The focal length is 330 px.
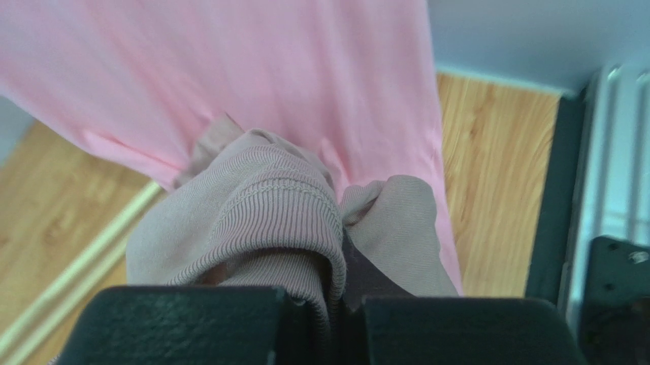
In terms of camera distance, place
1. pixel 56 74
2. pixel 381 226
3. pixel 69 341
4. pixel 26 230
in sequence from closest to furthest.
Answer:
pixel 69 341
pixel 381 226
pixel 56 74
pixel 26 230

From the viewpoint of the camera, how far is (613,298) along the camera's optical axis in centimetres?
30.6

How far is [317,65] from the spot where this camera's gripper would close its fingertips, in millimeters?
194

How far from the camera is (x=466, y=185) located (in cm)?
37.2

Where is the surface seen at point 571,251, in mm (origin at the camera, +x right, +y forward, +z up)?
(251, 339, -68)

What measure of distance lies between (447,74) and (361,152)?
17.6cm

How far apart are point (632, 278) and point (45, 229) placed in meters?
0.674

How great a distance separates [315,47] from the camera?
28.3 cm

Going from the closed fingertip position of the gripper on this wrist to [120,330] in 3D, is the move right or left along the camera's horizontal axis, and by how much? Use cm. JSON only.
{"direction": "left", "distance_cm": 1.9}

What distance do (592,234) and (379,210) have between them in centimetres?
31.7

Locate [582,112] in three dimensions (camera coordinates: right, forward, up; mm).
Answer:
(311, 400, 90)

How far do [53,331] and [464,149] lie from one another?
0.522 meters

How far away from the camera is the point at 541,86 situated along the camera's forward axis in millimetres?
415

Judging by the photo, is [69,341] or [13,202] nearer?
[69,341]

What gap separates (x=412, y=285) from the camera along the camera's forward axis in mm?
138

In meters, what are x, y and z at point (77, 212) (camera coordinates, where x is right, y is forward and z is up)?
(-0.334, 0.433, -0.035)

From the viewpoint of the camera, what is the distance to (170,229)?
11.4 centimetres

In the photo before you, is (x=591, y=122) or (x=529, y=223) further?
(x=591, y=122)

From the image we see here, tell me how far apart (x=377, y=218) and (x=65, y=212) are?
1.561ft

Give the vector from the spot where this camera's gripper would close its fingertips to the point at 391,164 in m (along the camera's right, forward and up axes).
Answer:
(0.070, 0.217, 0.042)

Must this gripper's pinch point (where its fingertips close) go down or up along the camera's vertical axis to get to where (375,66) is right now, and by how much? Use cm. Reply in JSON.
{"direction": "up", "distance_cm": 12.6}

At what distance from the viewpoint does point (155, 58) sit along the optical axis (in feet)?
0.947

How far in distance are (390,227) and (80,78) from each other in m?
0.308

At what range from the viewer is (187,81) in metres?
0.314

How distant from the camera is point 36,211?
1.452ft

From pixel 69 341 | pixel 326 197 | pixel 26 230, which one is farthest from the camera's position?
pixel 26 230

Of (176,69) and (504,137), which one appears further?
(504,137)
